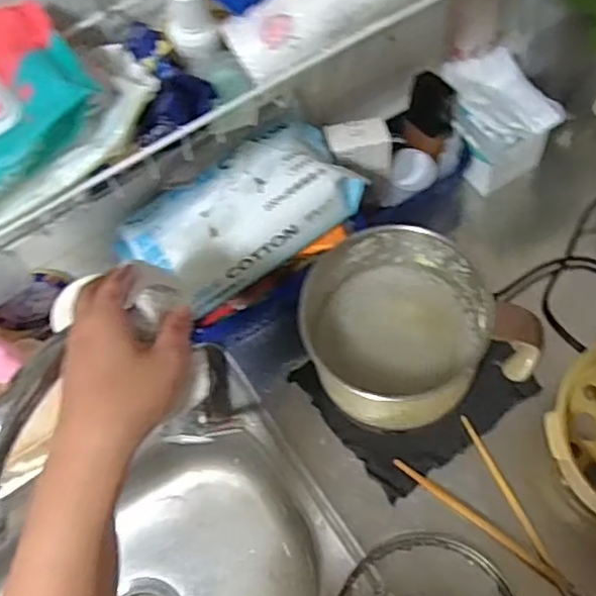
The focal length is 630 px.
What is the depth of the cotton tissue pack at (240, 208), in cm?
58.3
